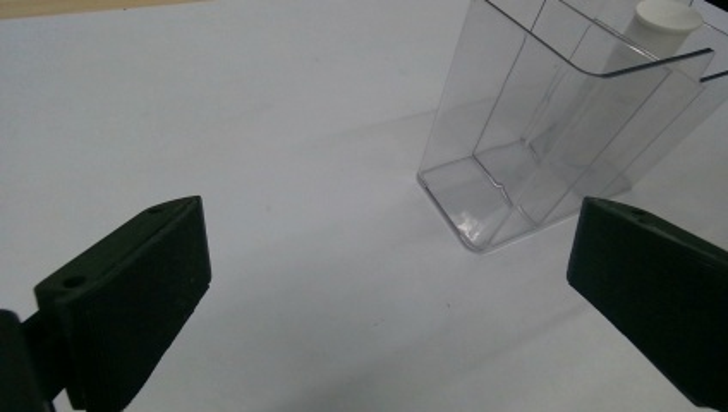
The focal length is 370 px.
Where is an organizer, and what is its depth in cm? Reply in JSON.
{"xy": [569, 107], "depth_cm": 11.7}
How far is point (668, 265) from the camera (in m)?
0.069
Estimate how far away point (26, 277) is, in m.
0.157
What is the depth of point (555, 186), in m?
0.161
